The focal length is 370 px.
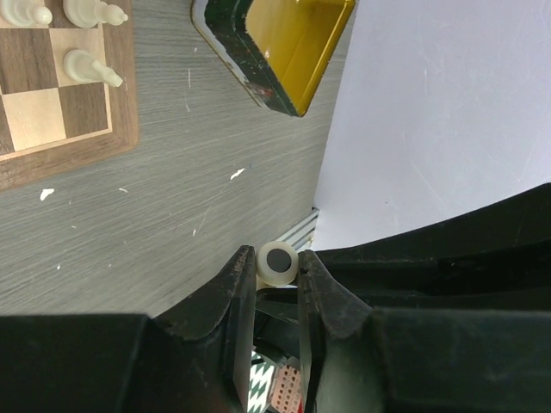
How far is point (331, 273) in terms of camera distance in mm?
159

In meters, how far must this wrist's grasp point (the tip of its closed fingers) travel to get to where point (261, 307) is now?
0.025

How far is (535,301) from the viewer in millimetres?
118

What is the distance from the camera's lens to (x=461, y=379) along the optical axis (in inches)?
1.16

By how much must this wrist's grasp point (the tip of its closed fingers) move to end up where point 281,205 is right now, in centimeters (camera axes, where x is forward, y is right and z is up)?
(46.4, 1.2, 2.1)

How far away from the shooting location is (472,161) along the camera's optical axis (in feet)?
1.970

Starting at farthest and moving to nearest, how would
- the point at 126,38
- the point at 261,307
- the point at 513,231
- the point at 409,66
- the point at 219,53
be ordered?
the point at 409,66 > the point at 219,53 > the point at 126,38 > the point at 261,307 > the point at 513,231

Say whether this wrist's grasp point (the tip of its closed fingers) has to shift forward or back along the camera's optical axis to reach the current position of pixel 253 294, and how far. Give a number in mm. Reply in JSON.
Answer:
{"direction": "back", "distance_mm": 35}

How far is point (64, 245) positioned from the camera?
28.2 cm

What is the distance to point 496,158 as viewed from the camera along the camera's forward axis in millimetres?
582

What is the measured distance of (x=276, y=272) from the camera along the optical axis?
0.138 meters

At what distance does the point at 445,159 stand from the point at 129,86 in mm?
533

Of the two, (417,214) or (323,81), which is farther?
(417,214)

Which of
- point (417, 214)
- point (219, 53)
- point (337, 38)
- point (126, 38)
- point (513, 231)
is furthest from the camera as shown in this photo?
point (417, 214)

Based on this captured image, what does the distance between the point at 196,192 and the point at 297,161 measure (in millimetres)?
241

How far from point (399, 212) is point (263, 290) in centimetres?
59.1

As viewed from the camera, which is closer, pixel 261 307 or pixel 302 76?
pixel 261 307

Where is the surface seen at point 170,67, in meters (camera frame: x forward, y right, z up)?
(0.310, -0.087, 0.116)

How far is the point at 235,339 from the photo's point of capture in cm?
7.4

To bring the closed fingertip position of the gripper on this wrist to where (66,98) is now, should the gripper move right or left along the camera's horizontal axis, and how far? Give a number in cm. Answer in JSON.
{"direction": "left", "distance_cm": 12.1}

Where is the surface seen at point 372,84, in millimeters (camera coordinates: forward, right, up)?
(640, 168, 210)

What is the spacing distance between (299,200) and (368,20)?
0.321 m

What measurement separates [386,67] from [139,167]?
47.0 cm

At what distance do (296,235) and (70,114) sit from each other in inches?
21.28

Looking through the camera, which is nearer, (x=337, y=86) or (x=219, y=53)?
(x=219, y=53)

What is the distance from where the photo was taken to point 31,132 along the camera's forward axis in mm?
206

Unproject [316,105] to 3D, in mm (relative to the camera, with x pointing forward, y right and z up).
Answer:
(585, 65, 159)
